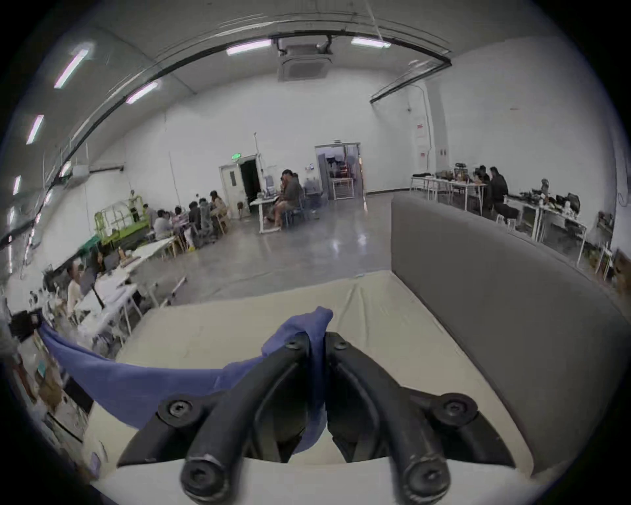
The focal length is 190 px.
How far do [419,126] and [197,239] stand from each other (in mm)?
8409

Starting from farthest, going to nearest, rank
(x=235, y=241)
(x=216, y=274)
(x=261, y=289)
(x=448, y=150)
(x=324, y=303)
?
(x=448, y=150) → (x=235, y=241) → (x=216, y=274) → (x=261, y=289) → (x=324, y=303)

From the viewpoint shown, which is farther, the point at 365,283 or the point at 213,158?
the point at 213,158

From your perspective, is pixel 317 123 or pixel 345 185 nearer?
pixel 317 123

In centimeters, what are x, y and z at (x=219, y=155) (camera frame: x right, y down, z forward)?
(-336.7, -340.5, 539.1)

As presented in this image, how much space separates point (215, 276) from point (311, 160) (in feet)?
16.925

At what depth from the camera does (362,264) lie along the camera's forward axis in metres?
2.306

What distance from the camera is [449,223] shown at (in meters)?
0.566

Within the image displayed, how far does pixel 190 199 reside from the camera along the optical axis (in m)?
5.758

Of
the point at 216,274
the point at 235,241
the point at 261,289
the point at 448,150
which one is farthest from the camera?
the point at 448,150

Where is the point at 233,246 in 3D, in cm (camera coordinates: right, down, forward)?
(-173.9, -12.6, 373.6)

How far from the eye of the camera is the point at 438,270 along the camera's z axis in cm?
68.0

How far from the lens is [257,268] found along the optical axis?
2657 mm

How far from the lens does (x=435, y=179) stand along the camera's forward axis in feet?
13.827

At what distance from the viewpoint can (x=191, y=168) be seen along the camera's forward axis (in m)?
5.337

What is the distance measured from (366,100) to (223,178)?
605.6 cm

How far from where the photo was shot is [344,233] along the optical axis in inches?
136.14

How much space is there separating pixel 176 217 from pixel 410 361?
17.749ft

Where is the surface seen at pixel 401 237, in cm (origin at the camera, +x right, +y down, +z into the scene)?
(47.4, -8.5, 96.0)

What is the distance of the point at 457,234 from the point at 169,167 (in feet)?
26.583

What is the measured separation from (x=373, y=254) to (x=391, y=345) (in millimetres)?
1921

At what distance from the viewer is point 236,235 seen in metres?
4.495

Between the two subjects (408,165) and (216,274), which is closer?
(216,274)
